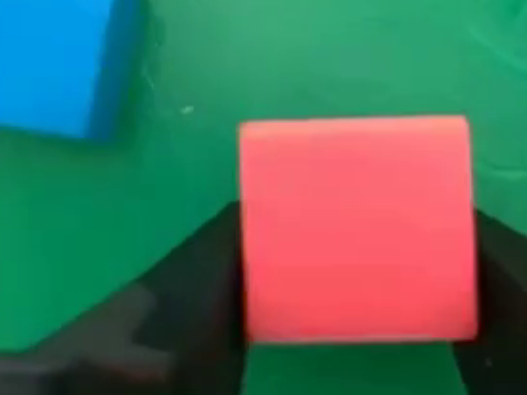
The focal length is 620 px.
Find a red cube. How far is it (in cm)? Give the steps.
Position in the image: (357, 185)
Edges: (244, 234), (471, 226)
Apparent size = √((471 - 244)² + (234 - 226)²) = 227 px
Actual size ≈ 3.0 cm
Distance = focal length × actual size / apparent size = 620 × 3.0 / 227 = 8.2 cm
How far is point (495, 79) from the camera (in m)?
0.11
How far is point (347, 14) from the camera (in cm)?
11.3
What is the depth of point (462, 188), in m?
0.08
